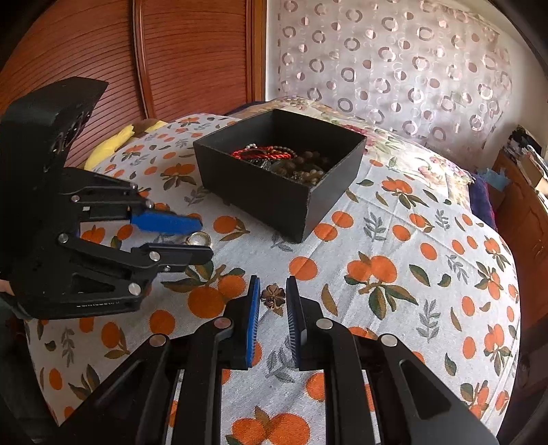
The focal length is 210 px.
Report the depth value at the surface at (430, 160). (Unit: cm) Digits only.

85.4

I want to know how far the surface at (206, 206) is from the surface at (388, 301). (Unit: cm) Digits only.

18.4

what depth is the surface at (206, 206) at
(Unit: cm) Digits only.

20.2

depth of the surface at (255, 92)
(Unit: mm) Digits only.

1191

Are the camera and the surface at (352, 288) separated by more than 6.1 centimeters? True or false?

true

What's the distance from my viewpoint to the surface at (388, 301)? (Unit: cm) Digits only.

13.6

